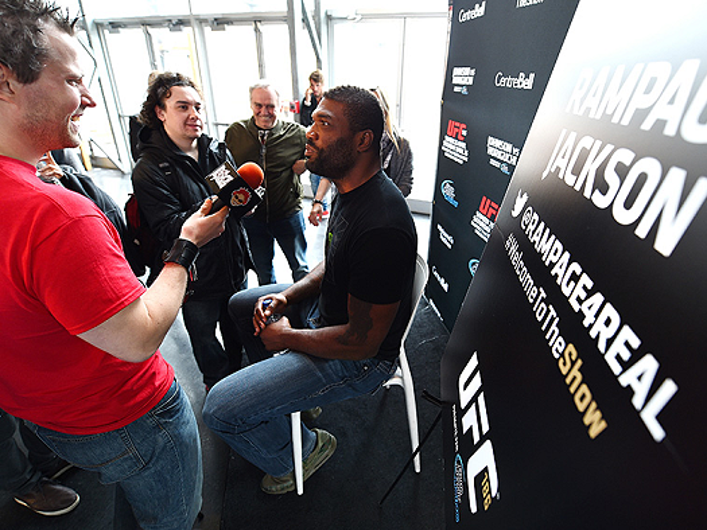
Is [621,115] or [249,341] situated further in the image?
[249,341]

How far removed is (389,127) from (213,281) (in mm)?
1601

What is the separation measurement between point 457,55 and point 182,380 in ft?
8.54

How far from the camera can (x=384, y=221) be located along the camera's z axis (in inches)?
51.0

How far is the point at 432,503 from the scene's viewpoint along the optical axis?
5.53ft

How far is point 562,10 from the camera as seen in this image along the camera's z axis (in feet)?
4.93

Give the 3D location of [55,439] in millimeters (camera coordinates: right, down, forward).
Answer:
(-694, 411, 995)

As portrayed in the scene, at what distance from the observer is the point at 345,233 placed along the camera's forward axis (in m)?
1.41

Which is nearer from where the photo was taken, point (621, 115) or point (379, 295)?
point (621, 115)

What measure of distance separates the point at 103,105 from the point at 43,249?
5.59m

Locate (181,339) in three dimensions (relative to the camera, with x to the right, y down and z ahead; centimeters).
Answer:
(-116, 51, 280)

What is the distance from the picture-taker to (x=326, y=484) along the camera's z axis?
1770mm

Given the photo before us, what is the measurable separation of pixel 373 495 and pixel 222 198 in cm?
138

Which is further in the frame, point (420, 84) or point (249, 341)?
point (420, 84)

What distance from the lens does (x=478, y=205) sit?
2.34 meters

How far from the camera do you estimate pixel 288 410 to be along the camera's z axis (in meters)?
1.43

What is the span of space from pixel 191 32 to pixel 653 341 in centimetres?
698

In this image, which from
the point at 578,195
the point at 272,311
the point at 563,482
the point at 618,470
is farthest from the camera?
the point at 272,311

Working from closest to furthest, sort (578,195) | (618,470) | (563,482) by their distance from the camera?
(618,470) < (563,482) < (578,195)

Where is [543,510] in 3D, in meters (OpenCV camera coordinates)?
(0.24, 0.31, 0.48)

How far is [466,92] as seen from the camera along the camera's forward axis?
7.82ft

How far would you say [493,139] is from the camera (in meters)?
2.10

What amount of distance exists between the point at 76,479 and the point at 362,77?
5.16 meters
